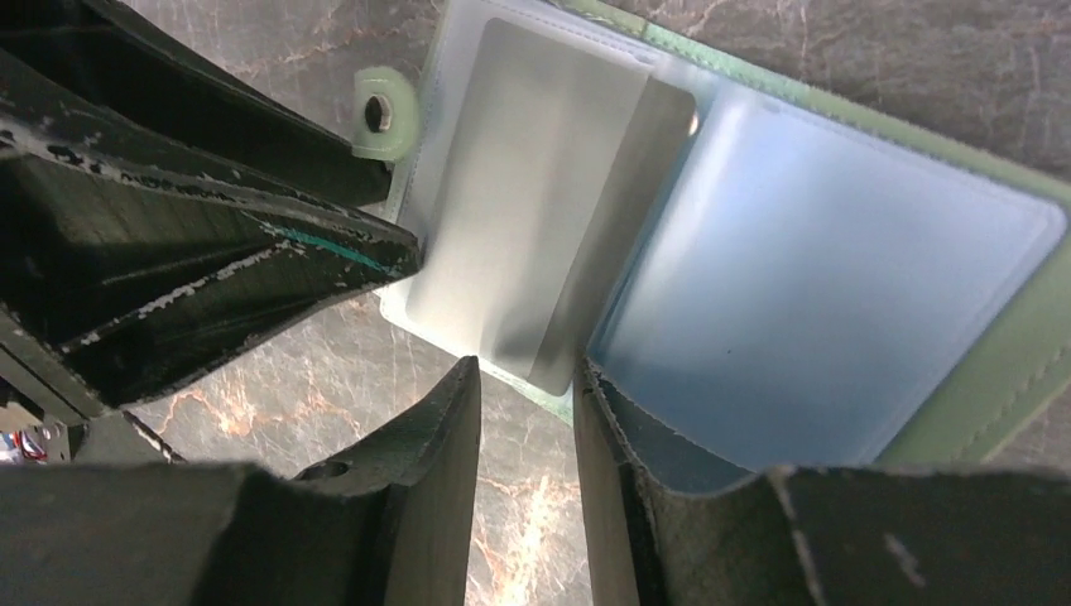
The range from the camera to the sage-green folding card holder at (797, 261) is 11.8 cm.
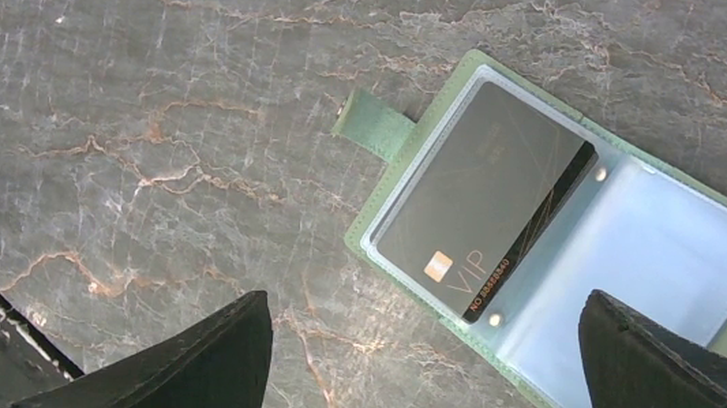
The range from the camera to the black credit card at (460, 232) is 24.1 cm.
